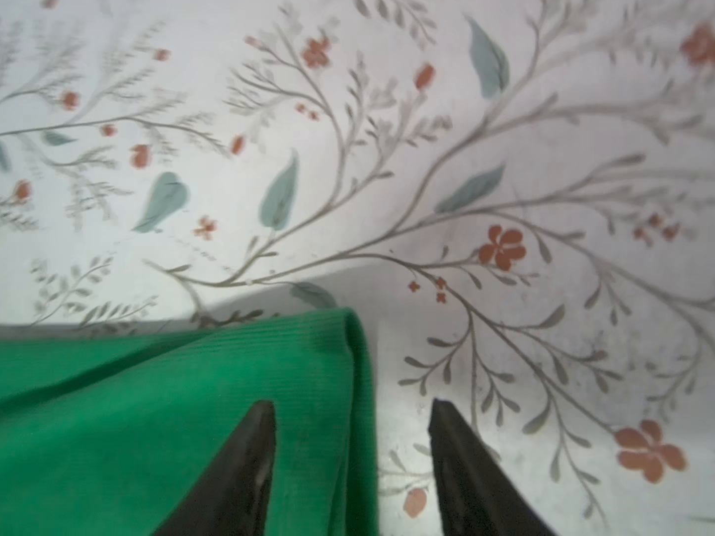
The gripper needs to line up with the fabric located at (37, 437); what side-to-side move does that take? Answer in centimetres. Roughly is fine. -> left 14 centimetres
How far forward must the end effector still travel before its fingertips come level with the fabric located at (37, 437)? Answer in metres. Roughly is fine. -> 0.03 metres
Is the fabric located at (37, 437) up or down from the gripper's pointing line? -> down
